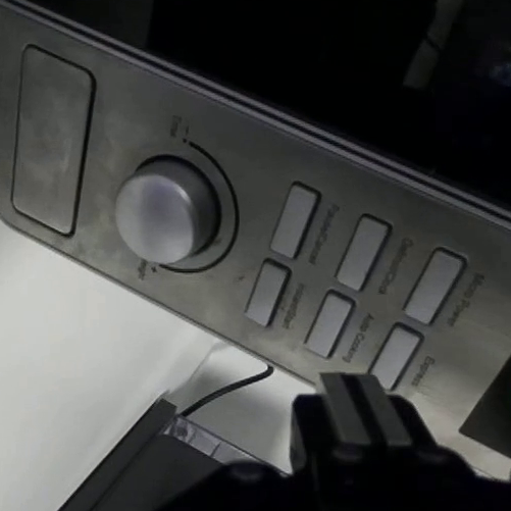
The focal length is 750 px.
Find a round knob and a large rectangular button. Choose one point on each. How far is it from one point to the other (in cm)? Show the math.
Round knob: pixel (166, 204), depth: about 21.3 cm
Large rectangular button: pixel (57, 84), depth: about 22.2 cm
Offset in the image plane: about 5.0 cm
Depth offset = 22.2 - 21.3 = 0.9 cm
Straight-line distance = sqrt(offset in the image plane^2 + depth offset^2) = sqrt(5.0^2 + 0.9^2) = 5.1 cm
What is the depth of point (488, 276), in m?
0.19
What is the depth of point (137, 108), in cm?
21.4
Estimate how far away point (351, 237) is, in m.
0.20
